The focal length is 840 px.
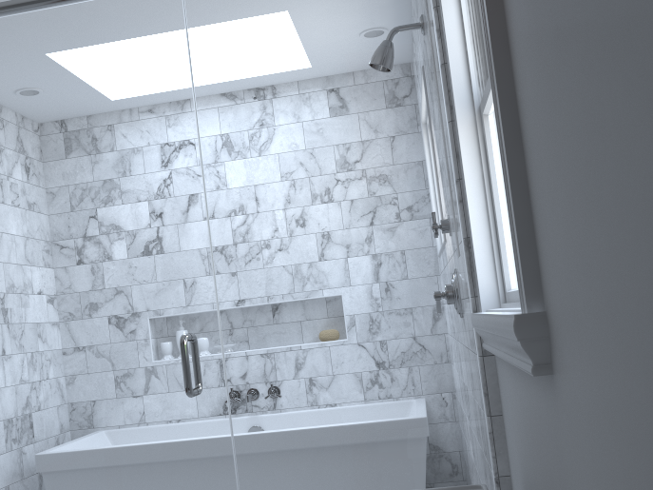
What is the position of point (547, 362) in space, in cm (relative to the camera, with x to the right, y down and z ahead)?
(34, 18, 130)

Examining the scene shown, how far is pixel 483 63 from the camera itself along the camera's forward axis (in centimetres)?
225

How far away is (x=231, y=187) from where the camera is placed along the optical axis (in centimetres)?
706

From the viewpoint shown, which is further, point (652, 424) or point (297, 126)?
point (297, 126)

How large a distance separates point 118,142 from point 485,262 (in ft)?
18.5

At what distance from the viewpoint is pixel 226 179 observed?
7105 millimetres

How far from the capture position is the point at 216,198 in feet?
23.0

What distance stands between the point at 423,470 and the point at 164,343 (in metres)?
2.21

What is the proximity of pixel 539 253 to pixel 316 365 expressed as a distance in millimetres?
5184

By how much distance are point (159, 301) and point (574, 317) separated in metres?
5.76

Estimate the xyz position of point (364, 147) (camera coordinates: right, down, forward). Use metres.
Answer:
(0.32, -0.83, 7.34)

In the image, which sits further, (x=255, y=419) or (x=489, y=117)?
(x=255, y=419)

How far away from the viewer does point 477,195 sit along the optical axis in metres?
2.23

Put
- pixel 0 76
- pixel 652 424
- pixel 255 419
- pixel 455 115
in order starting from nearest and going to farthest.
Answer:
pixel 652 424 → pixel 455 115 → pixel 255 419 → pixel 0 76

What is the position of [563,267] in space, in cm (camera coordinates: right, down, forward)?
(30, 3, 110)

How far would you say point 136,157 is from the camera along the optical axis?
7.23 metres

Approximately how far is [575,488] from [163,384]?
5.34 m

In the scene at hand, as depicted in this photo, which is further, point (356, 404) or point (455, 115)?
point (356, 404)

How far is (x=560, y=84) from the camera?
0.97 m

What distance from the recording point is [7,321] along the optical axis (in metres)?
6.09

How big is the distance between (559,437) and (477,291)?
38.4 inches

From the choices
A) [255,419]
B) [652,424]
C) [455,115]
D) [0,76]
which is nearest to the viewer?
[652,424]

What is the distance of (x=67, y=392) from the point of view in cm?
635
